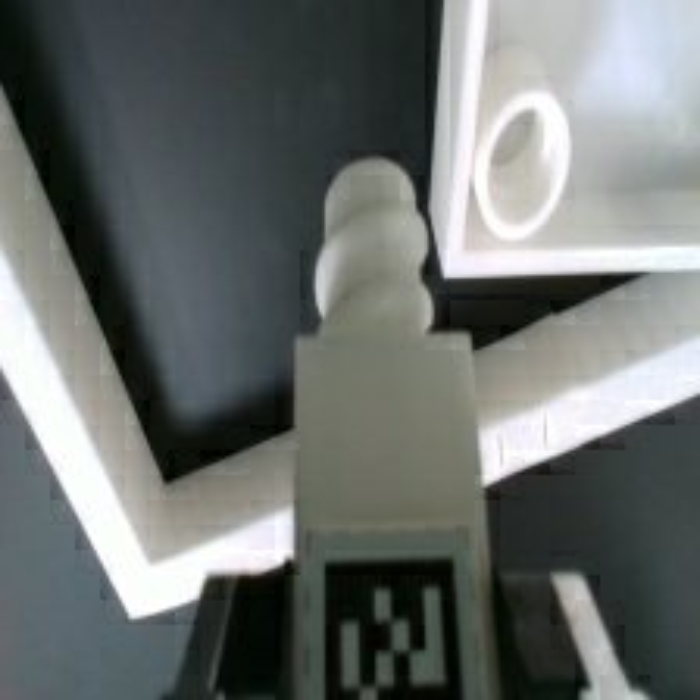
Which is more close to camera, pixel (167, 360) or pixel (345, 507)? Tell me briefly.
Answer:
That's pixel (345, 507).
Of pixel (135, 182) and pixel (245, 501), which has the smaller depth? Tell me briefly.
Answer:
Pixel (135, 182) is closer.
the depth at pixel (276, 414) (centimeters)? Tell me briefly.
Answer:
Somewhere near 24.7 cm.
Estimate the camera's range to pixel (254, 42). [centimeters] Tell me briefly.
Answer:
Roughly 18.3 cm from the viewpoint.
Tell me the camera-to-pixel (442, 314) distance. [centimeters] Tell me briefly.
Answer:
Maybe 23.3 cm.
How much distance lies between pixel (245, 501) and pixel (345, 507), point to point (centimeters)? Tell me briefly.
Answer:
That's roughly 17.3 cm.
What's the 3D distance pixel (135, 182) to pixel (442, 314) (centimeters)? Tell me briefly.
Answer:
It comes to 13.7 cm.
